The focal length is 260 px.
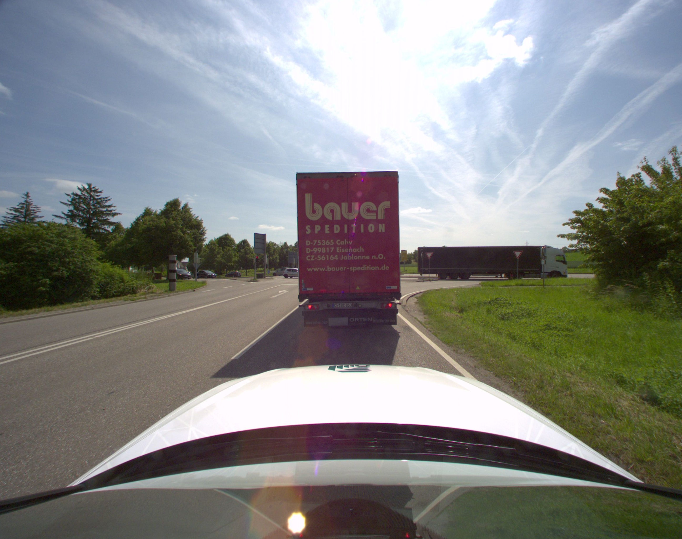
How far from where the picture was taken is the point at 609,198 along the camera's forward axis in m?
10.2

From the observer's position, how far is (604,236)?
9.95 metres

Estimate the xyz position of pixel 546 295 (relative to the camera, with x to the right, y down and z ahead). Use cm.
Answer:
(1047, 143, 1334)

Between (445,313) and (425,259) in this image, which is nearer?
(445,313)

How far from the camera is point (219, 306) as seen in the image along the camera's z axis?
1065 centimetres

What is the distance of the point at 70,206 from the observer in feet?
154

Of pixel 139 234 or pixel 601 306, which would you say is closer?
pixel 601 306

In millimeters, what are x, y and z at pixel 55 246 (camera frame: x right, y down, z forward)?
(-15483, -1149, 13597)

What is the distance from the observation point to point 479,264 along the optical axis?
30.8 metres

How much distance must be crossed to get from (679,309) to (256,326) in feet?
38.1

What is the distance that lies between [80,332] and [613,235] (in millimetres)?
17978

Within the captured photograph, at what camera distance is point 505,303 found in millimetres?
10240

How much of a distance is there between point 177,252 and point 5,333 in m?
24.8

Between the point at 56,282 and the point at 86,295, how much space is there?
1439mm

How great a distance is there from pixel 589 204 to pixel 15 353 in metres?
18.3

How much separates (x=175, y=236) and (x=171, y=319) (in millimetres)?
24884

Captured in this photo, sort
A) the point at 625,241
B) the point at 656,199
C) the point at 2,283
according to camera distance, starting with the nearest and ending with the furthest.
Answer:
1. the point at 656,199
2. the point at 625,241
3. the point at 2,283

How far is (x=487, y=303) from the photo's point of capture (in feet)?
35.2

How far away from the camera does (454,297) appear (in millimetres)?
14473

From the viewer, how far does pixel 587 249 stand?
433 inches

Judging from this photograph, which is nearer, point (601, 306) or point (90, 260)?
point (601, 306)

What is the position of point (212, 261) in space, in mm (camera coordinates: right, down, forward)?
(-40345, -1921, 77141)

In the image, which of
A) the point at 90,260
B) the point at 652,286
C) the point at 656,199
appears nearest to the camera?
the point at 656,199
